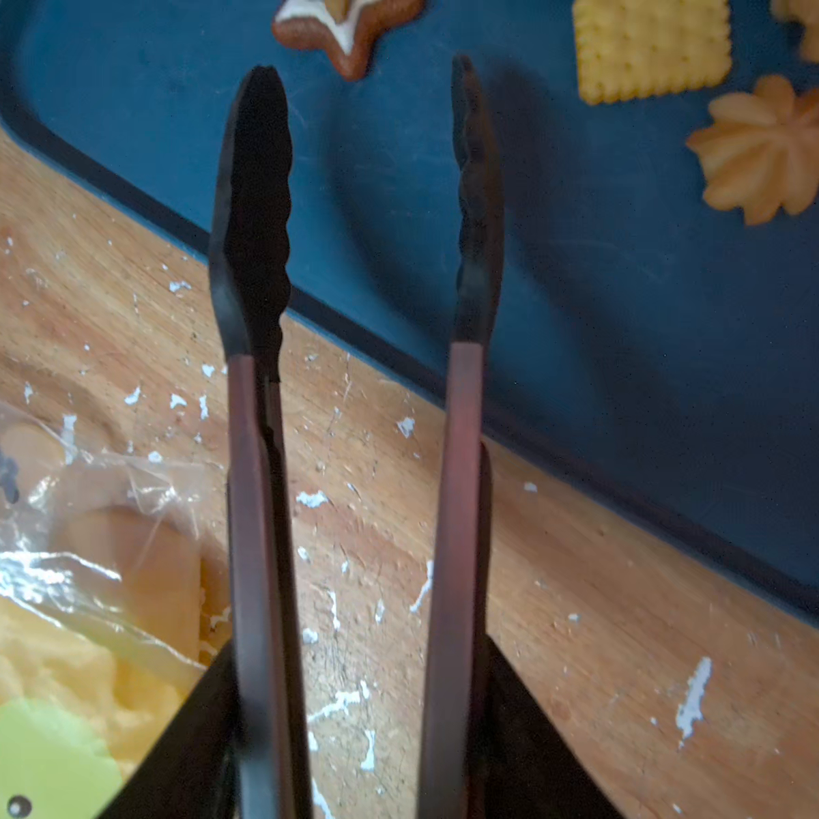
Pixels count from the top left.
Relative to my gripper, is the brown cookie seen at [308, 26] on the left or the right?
left
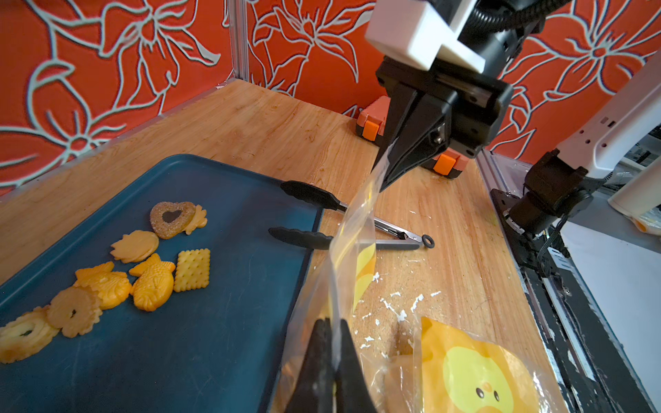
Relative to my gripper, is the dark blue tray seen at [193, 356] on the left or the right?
left
